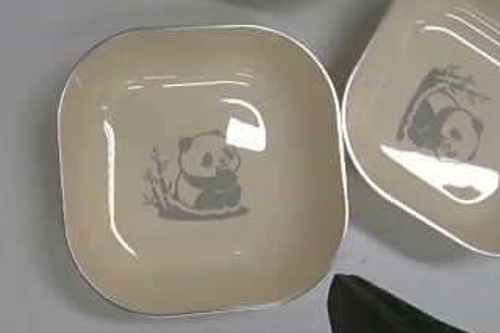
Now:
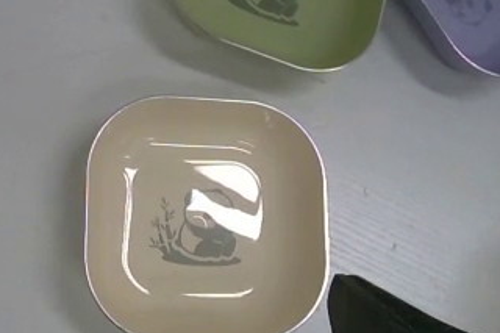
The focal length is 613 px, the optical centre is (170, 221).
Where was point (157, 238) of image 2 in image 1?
[150, 193]
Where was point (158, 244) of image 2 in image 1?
[152, 200]
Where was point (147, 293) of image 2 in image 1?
[142, 257]
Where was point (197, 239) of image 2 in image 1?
[197, 191]
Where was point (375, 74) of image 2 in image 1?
out of view
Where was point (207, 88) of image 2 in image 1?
[194, 13]
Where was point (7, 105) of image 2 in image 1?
out of view
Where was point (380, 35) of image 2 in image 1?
out of view
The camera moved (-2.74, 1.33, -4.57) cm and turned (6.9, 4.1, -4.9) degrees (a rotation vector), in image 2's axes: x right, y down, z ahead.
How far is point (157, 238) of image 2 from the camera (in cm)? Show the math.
Match in image 1: (150, 193)
Lens distortion: small
Without the rotation = (150, 193) rotated by (-6.9, -4.1, 4.9) degrees = (105, 263)
Disparity in x = 105 - 157 = -52 px
Pixels from centre = 105 - 170 = -65 px
Depth = (focal length * move right - pixels from centre * move ahead) / disparity = (613 * (-2.74) - (-65) * (-4.57)) / (-52) = (-1679.62 - 297.05) / (-52) = -1976.67 / (-52) = 38.0 cm
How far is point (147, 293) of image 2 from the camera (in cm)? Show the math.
Match in image 1: (142, 257)
Lens distortion: small
Without the rotation = (142, 257) rotated by (-6.9, -4.1, 4.9) degrees = (91, 328)
Disparity in x = 91 - 147 = -56 px
Pixels from centre = 91 - 170 = -79 px
Depth = (focal length * move right - pixels from centre * move ahead) / disparity = (613 * (-2.74) - (-79) * (-4.57)) / (-56) = (-1679.62 - 361.03) / (-56) = -2040.65 / (-56) = 36.4 cm
